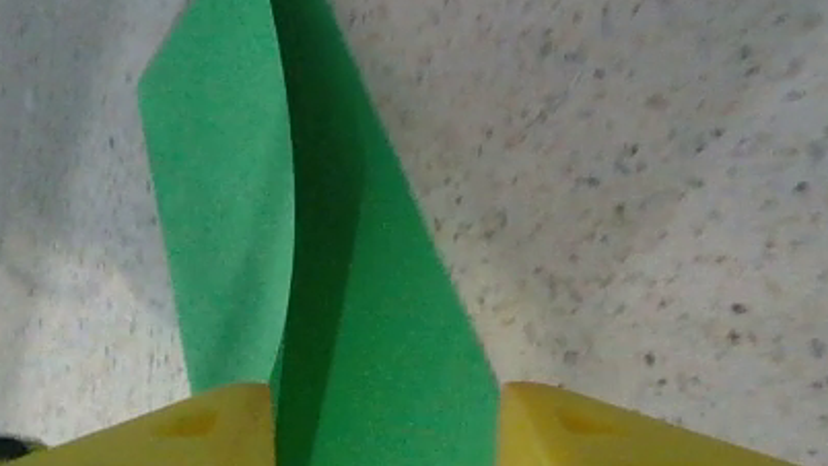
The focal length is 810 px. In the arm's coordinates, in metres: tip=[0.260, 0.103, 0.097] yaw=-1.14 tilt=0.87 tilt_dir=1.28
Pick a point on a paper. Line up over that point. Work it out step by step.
Paper: pixel (330, 219)
Going straight down, the gripper lands at: (680, 319)
Offset right in the picture ~ -0.097 m
Offset up in the picture ~ 0.017 m
Picture right, in the arm's axes = (cos(yaw), sin(yaw)) = (cos(-1.14), sin(-1.14)) = (0.418, -0.909)
Picture up, in the arm's axes = (-sin(yaw), cos(yaw)) = (0.909, 0.418)
Move = offset right * picture right + offset up * picture up = -0.097 * (0.418, -0.909) + 0.017 * (0.909, 0.418) = (-0.025, 0.095) m
Goal = tip + move = (0.260, 0.103) + (-0.025, 0.095) = (0.235, 0.198) m
Length of the move = sqrt((-0.025)**2 + 0.095**2) = 0.098 m
Lined up already (within 0.02 m)? 0.098 >= 0.02, so no
